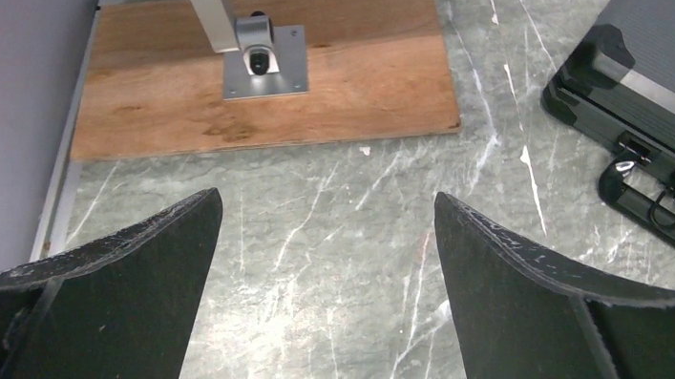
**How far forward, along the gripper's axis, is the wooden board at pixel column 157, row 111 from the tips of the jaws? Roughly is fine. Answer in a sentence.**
The wooden board lies ahead of the gripper tips, along the gripper axis, by 26cm.

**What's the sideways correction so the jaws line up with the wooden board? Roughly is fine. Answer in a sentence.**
The left-right offset of the wooden board with respect to the end effector is 21cm left.

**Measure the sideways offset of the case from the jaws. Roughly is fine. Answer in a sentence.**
The side-to-side move that centers the gripper on the case is 29cm right.

